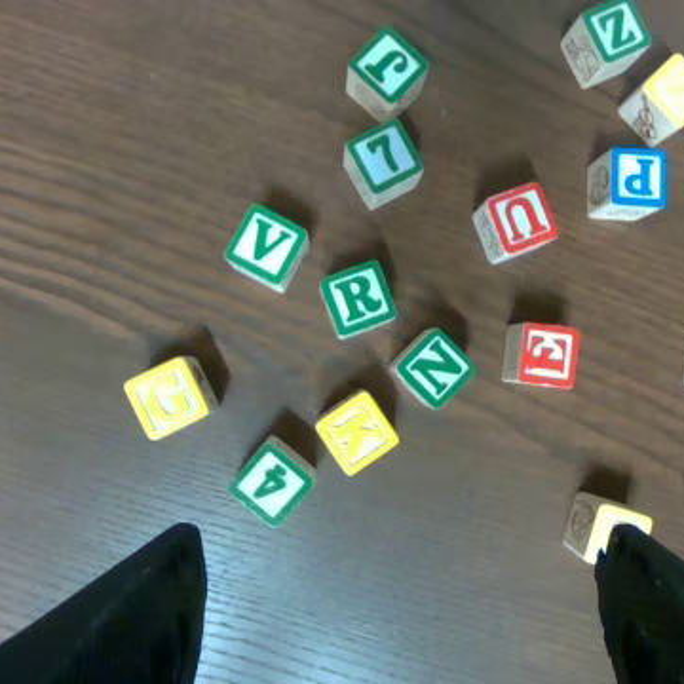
### What 3D move in camera directions (left/right, up/down, forward/back) takes the yellow cube at <171, 396> to the position of the yellow block at <679, 92>?
1. left: 25.1 centimetres, then down: 15.5 centimetres, then forward: 3.4 centimetres 2. right: 25.1 centimetres, then up: 15.5 centimetres, then forward: 3.4 centimetres 3. left: 25.1 centimetres, then up: 15.5 centimetres, then forward: 3.4 centimetres 4. right: 25.1 centimetres, then down: 15.5 centimetres, then forward: 3.4 centimetres
2

### Quick check: is the yellow cube at <171, 396> narrow enough for fingers that open to 2 centimetres?
1. Yes 2. No
2

